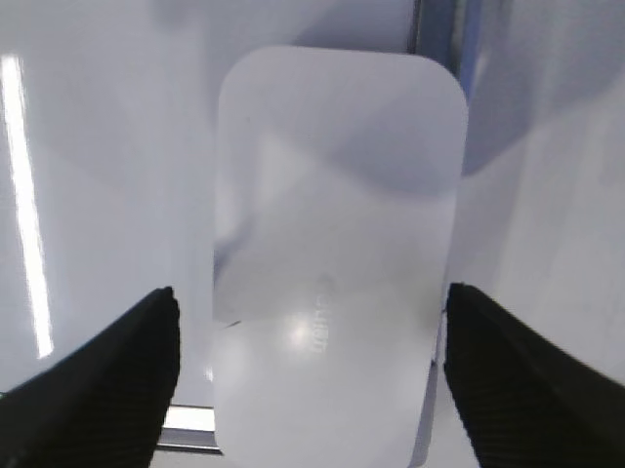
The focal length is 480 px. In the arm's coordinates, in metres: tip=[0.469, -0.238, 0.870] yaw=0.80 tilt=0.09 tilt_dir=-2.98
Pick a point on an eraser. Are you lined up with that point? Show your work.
Eraser: pixel (338, 195)
Spot straight below the gripper: (311, 298)
Gap right in the image ≈ 0.006 m
Gap up in the image ≈ 0.028 m
Image right, in the arm's axes = (cos(yaw), sin(yaw)) = (cos(0.80), sin(0.80)) = (0.697, 0.717)
Image up, in the arm's axes = (-sin(yaw), cos(yaw)) = (-0.717, 0.697)
Move = gap right * image right + gap up * image up = 0.006 * (0.697, 0.717) + 0.028 * (-0.717, 0.697) = (-0.016, 0.024) m
Goal = tip + move = (0.469, -0.238) + (-0.016, 0.024) = (0.453, -0.214) m
Distance to move = sqrt((-0.016)^2 + 0.024^2) = 0.029 m
Lined up (within 0.02 m)? 0.029 >= 0.02, so no
